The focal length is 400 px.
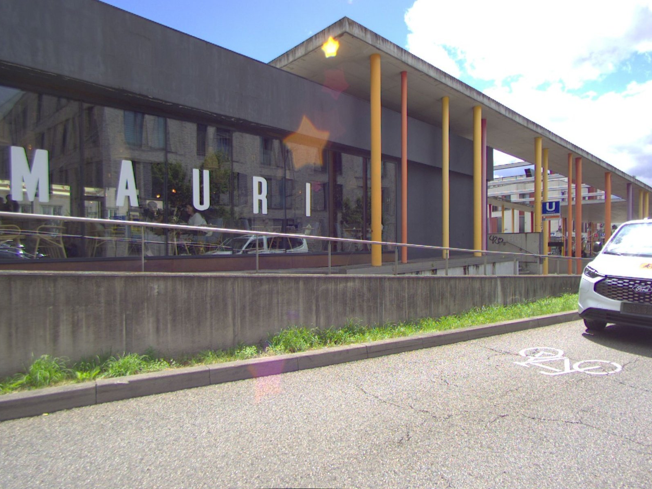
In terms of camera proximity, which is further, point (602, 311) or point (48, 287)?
point (602, 311)

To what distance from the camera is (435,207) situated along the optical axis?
15.2 metres

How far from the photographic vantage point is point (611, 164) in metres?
27.6

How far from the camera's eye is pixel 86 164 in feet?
41.0

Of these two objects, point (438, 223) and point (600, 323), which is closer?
point (600, 323)

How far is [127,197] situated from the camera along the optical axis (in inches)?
294

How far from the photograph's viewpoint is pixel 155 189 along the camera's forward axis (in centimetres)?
1696

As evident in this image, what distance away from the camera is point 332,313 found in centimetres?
585

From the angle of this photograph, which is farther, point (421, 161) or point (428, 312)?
point (421, 161)

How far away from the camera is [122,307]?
425cm

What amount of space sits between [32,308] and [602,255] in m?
8.15

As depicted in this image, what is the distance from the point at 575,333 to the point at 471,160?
9633mm

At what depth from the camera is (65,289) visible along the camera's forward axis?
12.8ft

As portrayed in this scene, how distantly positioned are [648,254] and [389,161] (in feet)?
25.6

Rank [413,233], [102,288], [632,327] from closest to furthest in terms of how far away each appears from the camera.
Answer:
[102,288], [632,327], [413,233]

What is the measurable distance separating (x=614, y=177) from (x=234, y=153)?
30.3m

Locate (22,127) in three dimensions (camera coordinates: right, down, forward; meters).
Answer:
(-6.46, -2.38, 8.21)

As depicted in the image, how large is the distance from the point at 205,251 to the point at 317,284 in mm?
5519

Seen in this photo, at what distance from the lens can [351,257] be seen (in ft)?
38.6

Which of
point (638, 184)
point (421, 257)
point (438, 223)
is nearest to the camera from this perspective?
point (421, 257)

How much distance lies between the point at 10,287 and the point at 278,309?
2.94m

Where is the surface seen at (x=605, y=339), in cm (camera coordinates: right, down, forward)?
(423, 138, 632)

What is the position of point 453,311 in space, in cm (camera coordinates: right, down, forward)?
(239, 121, 770)
